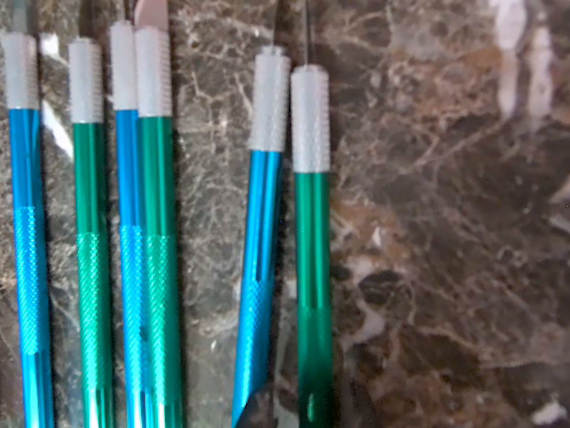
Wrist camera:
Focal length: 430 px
Report the depth value at the green knife @ (313, 261). Reply in plain English.
The green knife @ (313, 261) is at a depth of 0.096 meters.
camera to pixel (472, 215) distance pls
Reply in plain English.
Pixel (472, 215) is at a depth of 0.086 meters.
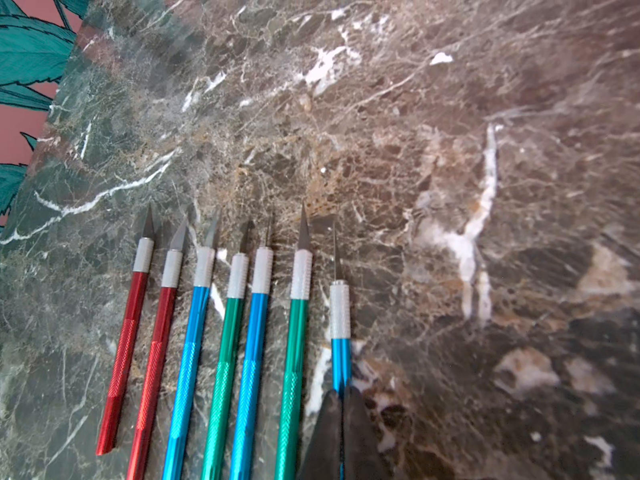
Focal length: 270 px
Report the depth value at pixel (39, 353). Reply in plain English.
Pixel (39, 353) is at a depth of 0.224 meters.
camera to the end blue knife @ (340, 357) distance pls
Reply in plain English.
The end blue knife @ (340, 357) is at a depth of 0.104 meters.
